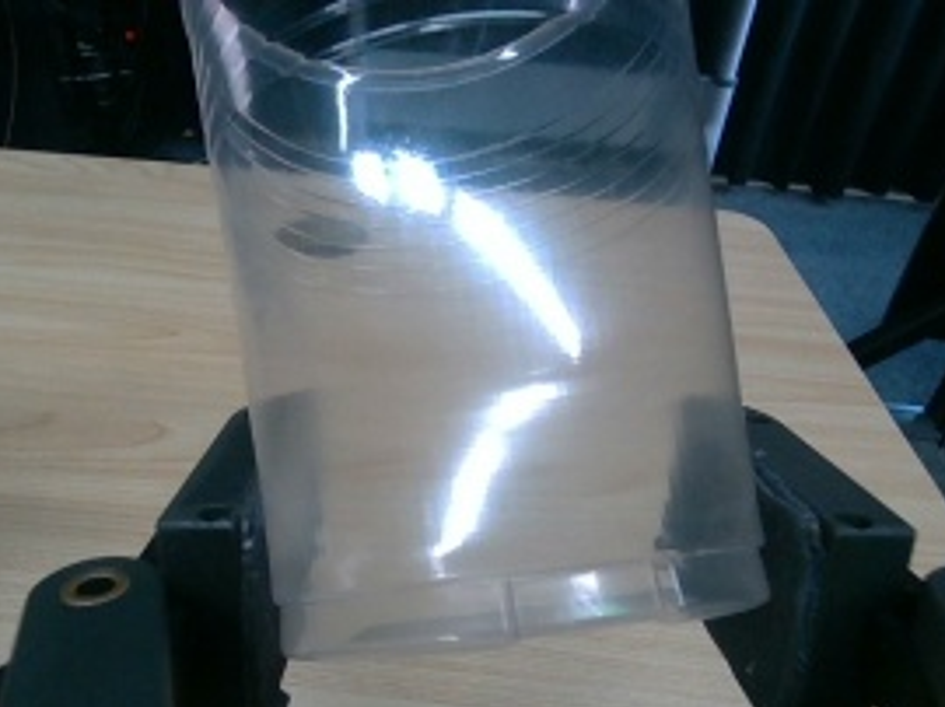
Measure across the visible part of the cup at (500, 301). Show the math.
Physical size: about 4.9 cm
Edge pixels: (242, 337), (720, 271)
Size in pixels = sqrt((720 - 242)^2 + (337 - 271)^2) = 483 px
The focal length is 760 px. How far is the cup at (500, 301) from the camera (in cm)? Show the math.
Distance from the camera = focal length * physical size / size in pixels = 760 * 4.9 / 483 = 7.7 cm
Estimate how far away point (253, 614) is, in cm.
7.2
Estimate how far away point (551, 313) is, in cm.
7.1
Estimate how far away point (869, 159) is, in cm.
202.0
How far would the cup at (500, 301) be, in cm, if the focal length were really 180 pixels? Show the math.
Distance from the camera = focal length * physical size / size in pixels = 180 * 4.9 / 483 = 1.8 cm
